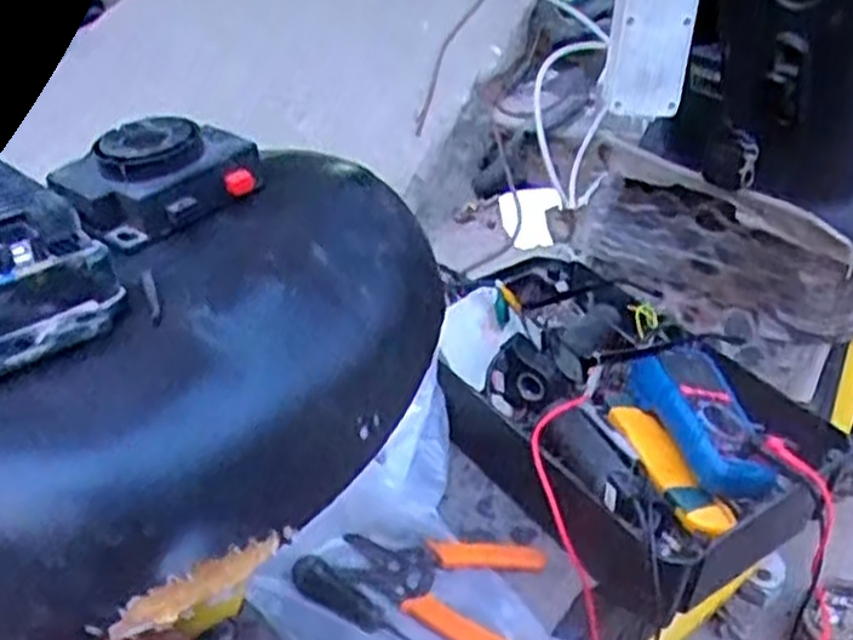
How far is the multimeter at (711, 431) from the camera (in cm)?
69.6
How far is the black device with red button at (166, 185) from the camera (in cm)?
41.3
